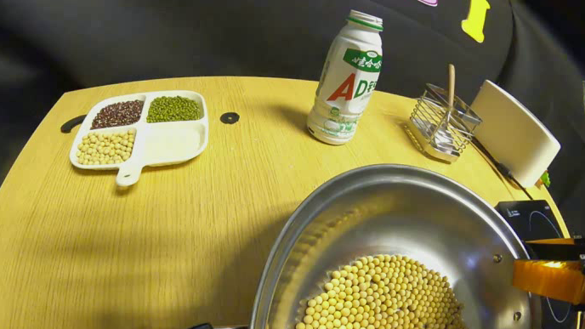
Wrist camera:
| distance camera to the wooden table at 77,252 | 16.1cm |
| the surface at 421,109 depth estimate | 43.5cm |
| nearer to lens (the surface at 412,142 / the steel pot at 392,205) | the steel pot at 392,205 |
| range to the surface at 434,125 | 39.6cm |
